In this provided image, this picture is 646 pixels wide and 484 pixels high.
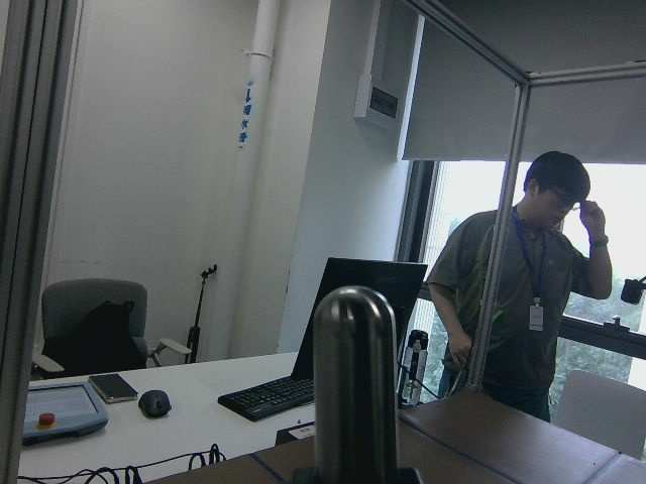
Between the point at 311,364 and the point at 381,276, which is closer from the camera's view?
the point at 311,364

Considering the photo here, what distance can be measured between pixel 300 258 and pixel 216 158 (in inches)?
34.74

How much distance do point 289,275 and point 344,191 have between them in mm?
612

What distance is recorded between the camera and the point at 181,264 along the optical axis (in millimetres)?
2847

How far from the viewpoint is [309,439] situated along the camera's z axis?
3.045ft

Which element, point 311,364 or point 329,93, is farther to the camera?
point 329,93

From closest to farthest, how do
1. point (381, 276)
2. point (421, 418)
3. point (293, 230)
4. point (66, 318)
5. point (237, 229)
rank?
point (421, 418)
point (381, 276)
point (66, 318)
point (293, 230)
point (237, 229)

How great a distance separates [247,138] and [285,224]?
1.774 ft

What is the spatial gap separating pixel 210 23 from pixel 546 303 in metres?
2.346

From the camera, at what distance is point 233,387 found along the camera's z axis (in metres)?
1.390

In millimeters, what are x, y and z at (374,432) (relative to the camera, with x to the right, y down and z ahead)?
(12, 44, 111)

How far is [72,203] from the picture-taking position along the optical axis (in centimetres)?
236.1

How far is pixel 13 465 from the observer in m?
0.550

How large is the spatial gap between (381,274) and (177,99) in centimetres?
193.2

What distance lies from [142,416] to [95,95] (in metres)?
1.851

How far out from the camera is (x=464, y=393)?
1.368 metres

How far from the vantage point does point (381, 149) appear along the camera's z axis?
2922 mm

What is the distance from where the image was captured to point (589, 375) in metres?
2.115

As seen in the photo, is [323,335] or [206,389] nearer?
[323,335]

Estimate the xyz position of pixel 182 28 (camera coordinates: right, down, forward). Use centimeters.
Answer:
(-79.1, -121.1, 262.5)

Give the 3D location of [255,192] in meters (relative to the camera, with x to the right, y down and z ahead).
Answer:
(-0.393, -0.306, 2.726)

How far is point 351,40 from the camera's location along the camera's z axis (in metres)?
2.605

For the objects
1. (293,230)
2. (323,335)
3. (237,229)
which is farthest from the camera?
(237,229)
